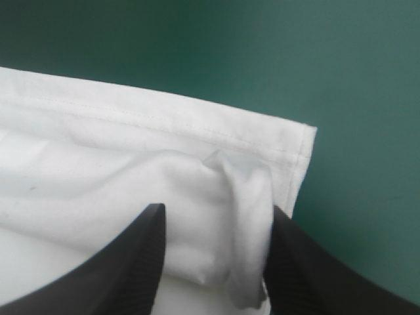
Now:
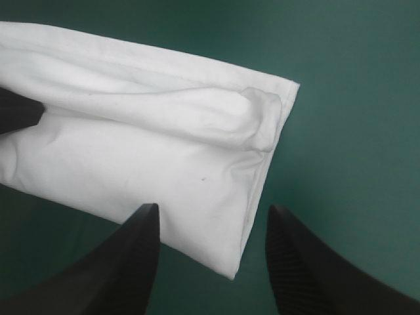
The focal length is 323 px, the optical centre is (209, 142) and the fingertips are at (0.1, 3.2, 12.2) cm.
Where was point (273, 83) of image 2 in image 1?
[276, 129]
